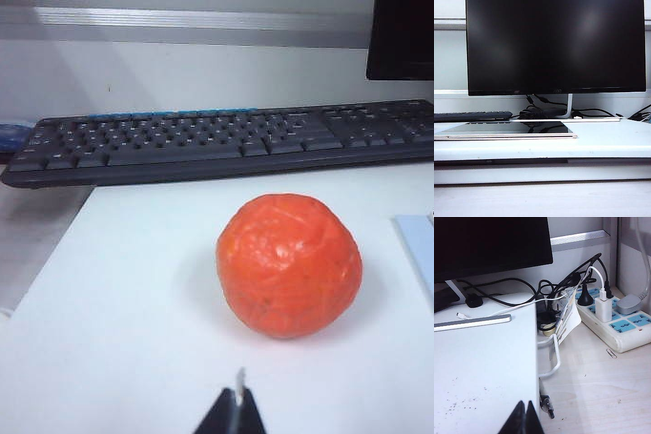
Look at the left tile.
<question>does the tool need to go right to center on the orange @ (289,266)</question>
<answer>Yes</answer>
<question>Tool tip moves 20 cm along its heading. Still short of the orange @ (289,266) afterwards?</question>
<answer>No</answer>
